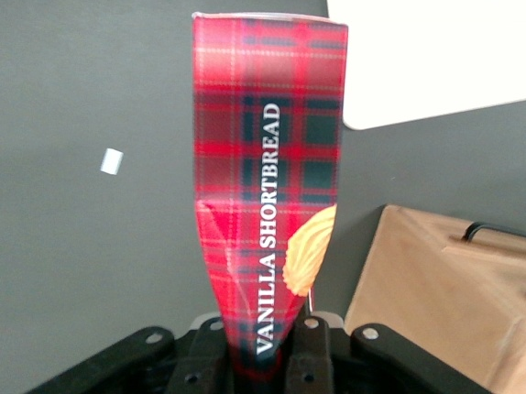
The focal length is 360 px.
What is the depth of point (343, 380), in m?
0.105
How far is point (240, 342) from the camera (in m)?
0.100
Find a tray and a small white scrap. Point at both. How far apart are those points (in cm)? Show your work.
Tray: at (440, 27), depth ≈ 54.5 cm
Small white scrap: at (112, 162), depth ≈ 53.0 cm
Offset across the image ≈ 54.0 cm
Depth offset = 54.5 − 53.0 = 1.5 cm
Straight-line distance = √(offset across the image² + depth offset²) = √(54.0² + 1.5²) = 54.0 cm
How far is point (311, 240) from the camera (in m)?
0.096
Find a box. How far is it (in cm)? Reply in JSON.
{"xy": [266, 191], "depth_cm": 9.2}
